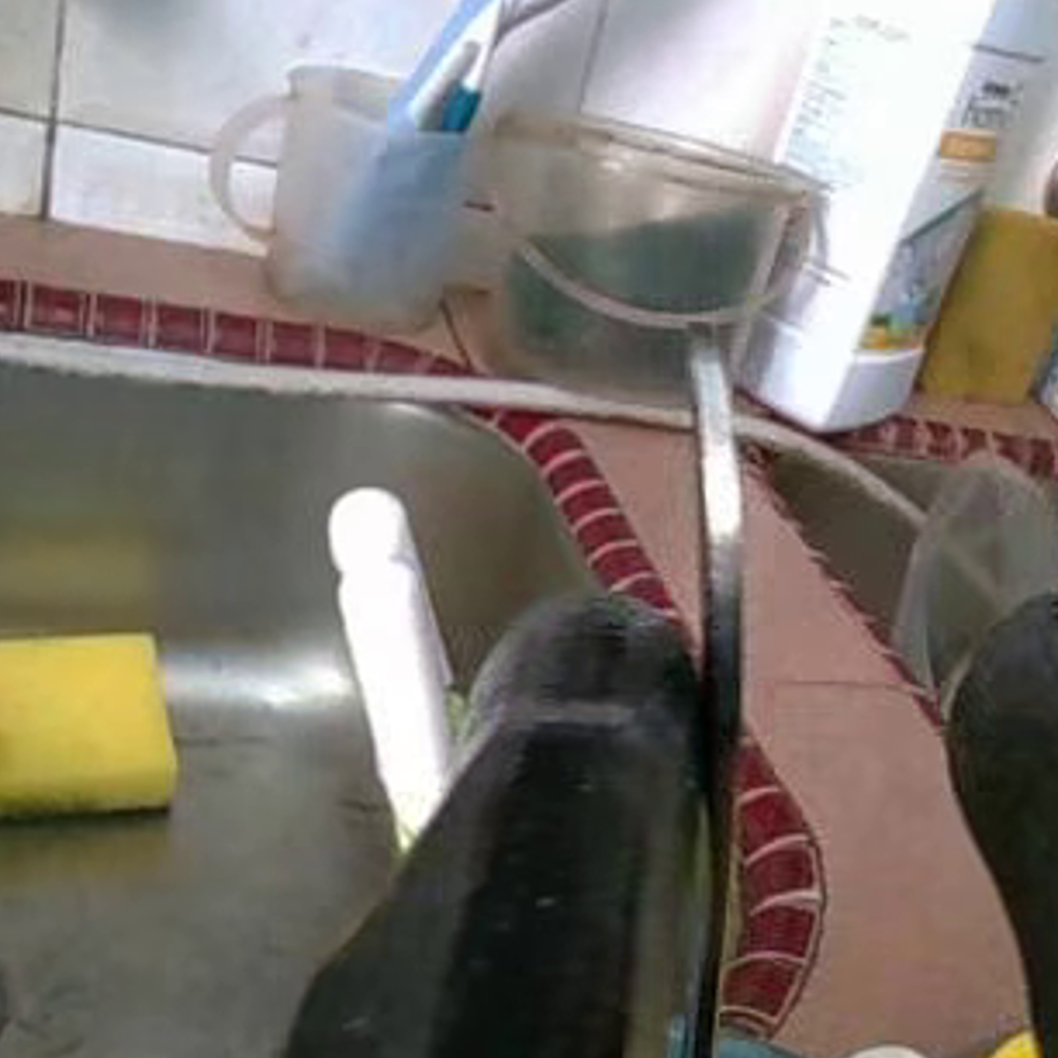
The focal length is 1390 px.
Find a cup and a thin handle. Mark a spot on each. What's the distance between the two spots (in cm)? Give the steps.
Cup: at (368, 191), depth ≈ 49.1 cm
Thin handle: at (254, 112), depth ≈ 51.2 cm
Difference across the image ≈ 6.0 cm
Depth difference = 51.2 - 49.1 = 2.1 cm
Distance = sqrt(difference across the image^2 + depth difference^2) = sqrt(6.0^2 + 2.1^2) = 6.4 cm
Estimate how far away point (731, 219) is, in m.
0.497
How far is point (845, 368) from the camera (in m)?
0.559
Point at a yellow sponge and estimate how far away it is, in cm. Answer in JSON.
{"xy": [1, 727], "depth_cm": 46.7}
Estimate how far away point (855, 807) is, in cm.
35.9
